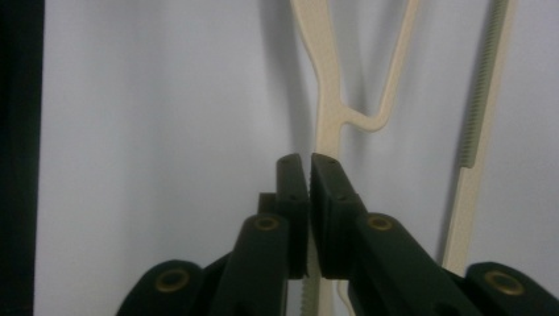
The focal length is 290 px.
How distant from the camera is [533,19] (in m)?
0.16

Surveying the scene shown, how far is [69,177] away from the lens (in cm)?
15.4

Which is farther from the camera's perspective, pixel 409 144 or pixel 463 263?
pixel 409 144

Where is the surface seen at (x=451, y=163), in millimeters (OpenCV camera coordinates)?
(88, 3, 145)

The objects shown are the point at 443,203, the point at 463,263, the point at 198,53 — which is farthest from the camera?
the point at 198,53

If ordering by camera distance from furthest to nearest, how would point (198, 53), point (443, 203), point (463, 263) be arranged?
point (198, 53), point (443, 203), point (463, 263)

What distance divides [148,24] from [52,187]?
0.349 feet

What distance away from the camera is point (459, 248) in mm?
125

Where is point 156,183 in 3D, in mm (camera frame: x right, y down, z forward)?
(-65, 14, 151)

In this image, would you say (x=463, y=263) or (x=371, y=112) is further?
(x=371, y=112)

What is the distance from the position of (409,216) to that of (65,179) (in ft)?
0.60

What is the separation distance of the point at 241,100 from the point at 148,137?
5.5 cm

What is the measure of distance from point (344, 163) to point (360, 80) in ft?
0.16

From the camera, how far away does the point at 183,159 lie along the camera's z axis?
0.15 metres

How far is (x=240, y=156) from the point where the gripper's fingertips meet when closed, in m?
0.05

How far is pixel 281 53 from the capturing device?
0.16 meters

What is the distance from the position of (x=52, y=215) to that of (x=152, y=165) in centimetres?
5.9

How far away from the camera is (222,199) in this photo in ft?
0.48

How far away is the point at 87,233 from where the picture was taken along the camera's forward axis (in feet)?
0.49

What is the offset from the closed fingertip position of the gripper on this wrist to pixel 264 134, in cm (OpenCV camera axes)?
(-1.7, -1.9, 4.0)

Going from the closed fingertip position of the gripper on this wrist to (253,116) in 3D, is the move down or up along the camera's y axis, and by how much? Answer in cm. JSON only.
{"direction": "up", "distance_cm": 2.9}

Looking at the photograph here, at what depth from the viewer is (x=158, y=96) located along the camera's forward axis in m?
0.16

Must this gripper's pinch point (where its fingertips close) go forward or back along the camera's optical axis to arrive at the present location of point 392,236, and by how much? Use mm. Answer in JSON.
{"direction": "back", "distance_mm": 47}

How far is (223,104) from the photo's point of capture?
156 millimetres

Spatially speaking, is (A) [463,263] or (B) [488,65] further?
(B) [488,65]

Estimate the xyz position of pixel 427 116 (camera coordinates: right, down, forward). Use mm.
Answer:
(78, -22, 150)
